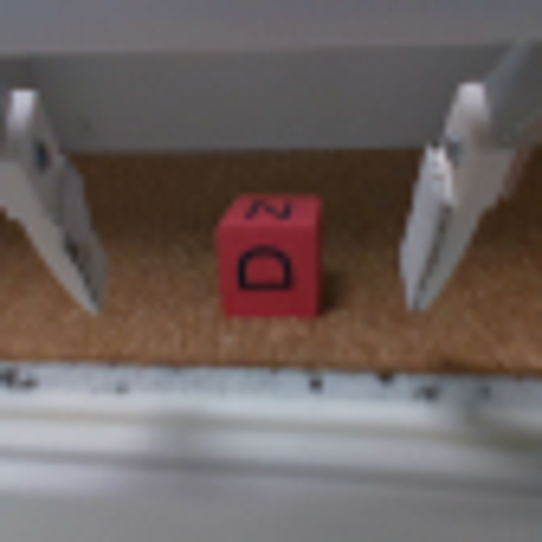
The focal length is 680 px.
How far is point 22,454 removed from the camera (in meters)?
0.194

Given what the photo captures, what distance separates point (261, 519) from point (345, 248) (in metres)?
0.149

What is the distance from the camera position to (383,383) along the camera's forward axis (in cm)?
20.7

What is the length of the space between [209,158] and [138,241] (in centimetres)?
17.9

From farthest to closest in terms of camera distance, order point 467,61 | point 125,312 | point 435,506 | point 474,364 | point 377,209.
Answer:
point 467,61
point 377,209
point 125,312
point 474,364
point 435,506

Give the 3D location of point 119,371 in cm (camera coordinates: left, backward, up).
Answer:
(5.0, -21.7, -3.2)

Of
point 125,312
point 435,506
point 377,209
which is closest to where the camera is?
point 435,506

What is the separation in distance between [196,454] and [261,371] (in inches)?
1.41

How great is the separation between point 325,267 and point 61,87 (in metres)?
0.320

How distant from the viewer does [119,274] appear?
11.06 inches

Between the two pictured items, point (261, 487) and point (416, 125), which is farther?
point (416, 125)

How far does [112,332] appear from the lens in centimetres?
23.4

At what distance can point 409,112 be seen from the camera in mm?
488

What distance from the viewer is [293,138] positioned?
50.2 cm

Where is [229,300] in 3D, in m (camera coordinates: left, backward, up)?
(0.017, -0.237, -0.010)

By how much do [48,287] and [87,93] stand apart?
0.907 feet

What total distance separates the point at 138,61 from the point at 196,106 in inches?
2.01

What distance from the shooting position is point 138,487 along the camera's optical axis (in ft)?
0.588

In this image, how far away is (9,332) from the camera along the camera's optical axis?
0.784ft

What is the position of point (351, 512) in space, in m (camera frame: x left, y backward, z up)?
(-0.018, -0.168, -0.059)

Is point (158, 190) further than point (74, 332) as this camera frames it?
Yes

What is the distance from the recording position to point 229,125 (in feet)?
1.656

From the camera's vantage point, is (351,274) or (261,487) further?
(351,274)
